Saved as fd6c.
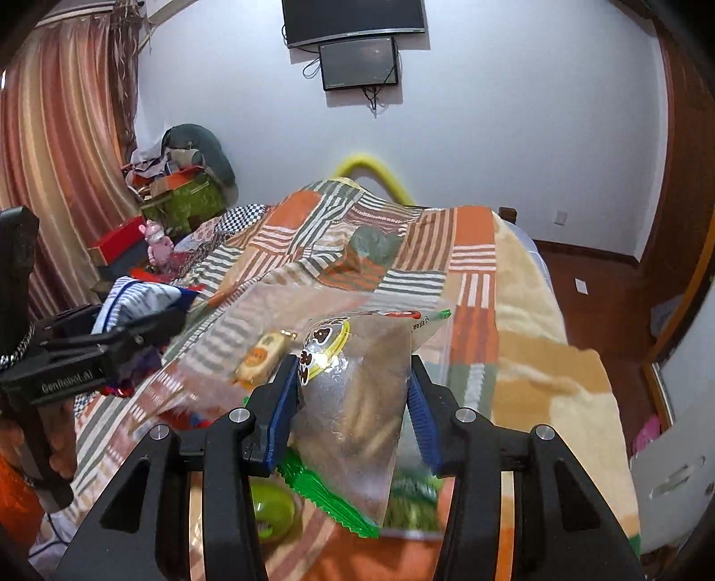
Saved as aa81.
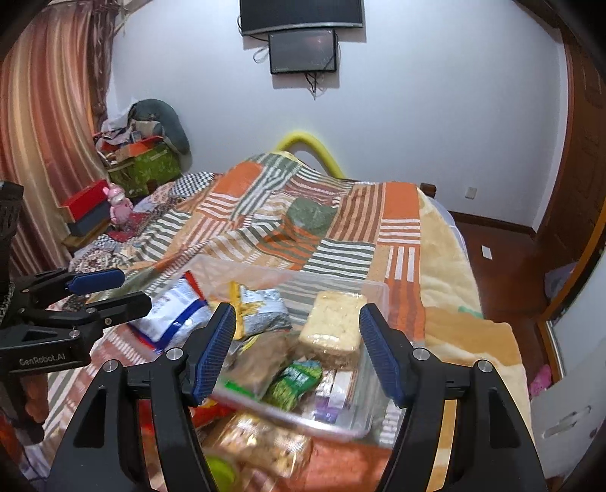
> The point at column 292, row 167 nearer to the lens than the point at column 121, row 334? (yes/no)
no
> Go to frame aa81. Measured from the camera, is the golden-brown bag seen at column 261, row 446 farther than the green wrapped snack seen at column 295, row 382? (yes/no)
no
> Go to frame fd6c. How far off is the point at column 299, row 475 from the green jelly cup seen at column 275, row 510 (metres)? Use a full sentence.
The green jelly cup seen at column 275, row 510 and the point at column 299, row 475 are 0.103 metres apart.
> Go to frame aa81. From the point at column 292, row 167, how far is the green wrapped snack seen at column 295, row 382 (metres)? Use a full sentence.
The segment joining the point at column 292, row 167 and the green wrapped snack seen at column 295, row 382 has a length of 0.726 metres.
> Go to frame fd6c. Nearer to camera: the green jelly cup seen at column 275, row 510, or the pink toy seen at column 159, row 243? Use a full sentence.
Of the green jelly cup seen at column 275, row 510 and the pink toy seen at column 159, row 243, the camera is closer to the green jelly cup.
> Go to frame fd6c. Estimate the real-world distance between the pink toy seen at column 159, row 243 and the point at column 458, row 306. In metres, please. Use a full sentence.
A string stretched from the pink toy seen at column 159, row 243 to the point at column 458, row 306 would measure 1.123 metres.
